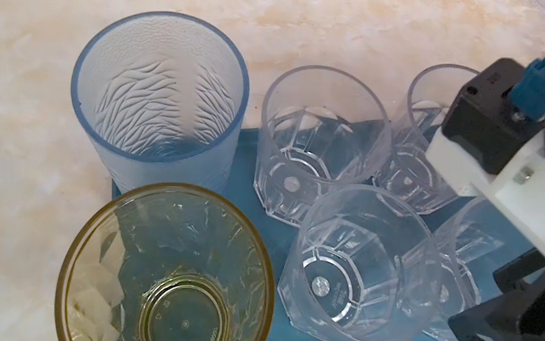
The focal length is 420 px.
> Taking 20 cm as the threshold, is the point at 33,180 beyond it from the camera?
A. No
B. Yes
B. Yes
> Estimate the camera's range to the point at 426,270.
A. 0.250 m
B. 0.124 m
A. 0.250 m
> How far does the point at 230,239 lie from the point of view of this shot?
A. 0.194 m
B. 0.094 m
A. 0.194 m
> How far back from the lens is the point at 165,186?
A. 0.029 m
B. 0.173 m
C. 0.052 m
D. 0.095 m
B. 0.173 m
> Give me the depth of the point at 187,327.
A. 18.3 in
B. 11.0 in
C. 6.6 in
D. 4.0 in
B. 11.0 in
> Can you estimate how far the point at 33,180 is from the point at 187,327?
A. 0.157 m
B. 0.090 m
A. 0.157 m
